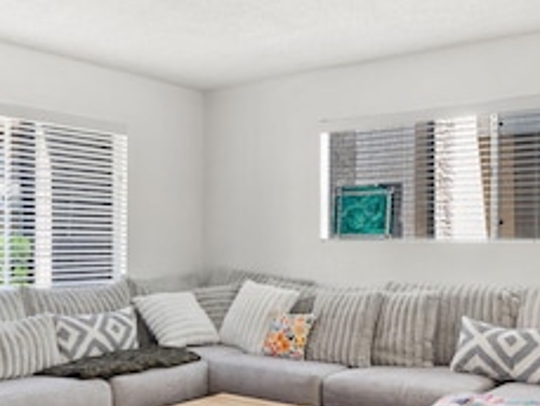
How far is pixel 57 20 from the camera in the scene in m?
3.95

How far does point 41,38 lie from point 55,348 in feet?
6.19

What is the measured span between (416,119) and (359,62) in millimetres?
602

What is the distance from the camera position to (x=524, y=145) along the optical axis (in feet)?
14.2

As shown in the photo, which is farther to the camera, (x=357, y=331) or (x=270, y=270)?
(x=270, y=270)

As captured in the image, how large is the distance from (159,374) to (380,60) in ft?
8.47

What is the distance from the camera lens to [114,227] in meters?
5.14

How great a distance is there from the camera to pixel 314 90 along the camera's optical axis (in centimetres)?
523

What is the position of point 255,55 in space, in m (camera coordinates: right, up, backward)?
(-0.10, 0.97, -4.76)

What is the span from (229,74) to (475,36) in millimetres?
1801

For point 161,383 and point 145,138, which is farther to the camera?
point 145,138

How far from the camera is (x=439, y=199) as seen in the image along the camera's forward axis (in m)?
4.62

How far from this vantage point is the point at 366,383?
12.0 feet

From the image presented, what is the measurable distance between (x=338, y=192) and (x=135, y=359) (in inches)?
77.3

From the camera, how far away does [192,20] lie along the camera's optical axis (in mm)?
3975

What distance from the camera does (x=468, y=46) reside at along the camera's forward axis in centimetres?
453

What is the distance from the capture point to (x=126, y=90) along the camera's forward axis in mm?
5215

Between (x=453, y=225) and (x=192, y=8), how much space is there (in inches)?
83.9

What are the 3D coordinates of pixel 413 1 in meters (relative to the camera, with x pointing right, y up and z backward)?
(0.73, 1.02, -3.72)

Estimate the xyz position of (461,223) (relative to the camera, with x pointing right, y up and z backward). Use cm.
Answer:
(122, -14, -453)

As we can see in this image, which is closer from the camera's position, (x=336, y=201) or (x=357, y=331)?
(x=357, y=331)
